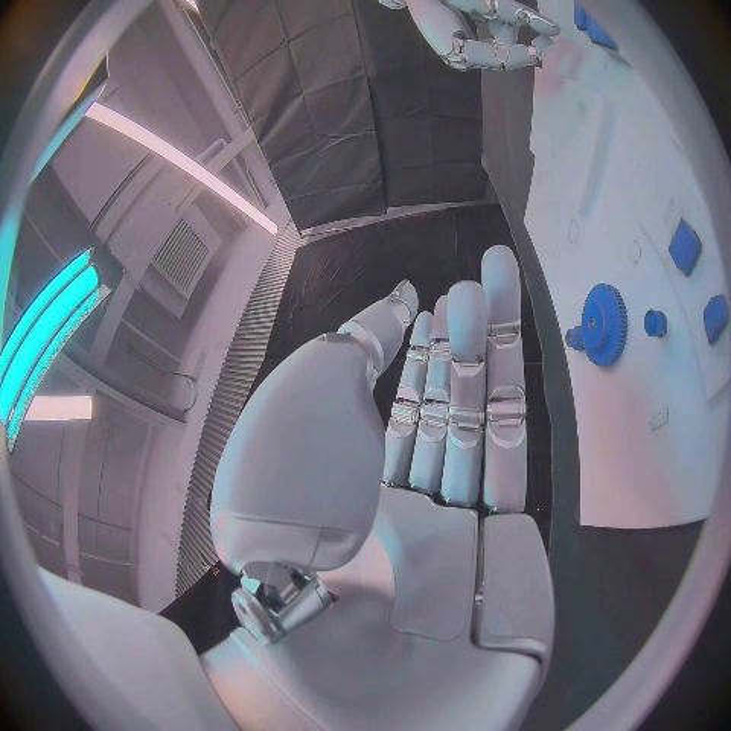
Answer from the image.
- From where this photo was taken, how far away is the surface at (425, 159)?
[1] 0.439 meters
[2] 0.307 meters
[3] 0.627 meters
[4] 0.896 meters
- 4
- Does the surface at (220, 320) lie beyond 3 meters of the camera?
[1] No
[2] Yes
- 1
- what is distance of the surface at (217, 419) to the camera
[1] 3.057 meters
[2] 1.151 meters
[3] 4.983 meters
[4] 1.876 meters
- 2
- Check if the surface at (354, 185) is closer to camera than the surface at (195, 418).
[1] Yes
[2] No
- 1
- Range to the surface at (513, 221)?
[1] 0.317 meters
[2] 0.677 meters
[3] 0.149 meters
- 1
